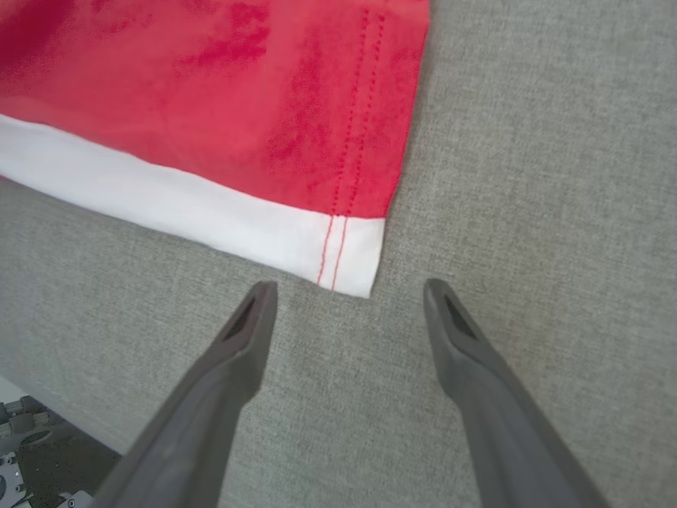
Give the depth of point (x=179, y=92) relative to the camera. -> 5.6 in
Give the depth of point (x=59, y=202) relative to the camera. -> 6.2 in
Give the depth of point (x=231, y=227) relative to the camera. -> 5.1 in
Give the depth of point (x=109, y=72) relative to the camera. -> 5.9 in
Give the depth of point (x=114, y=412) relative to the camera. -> 5.5 in
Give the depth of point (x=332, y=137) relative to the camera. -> 4.8 in
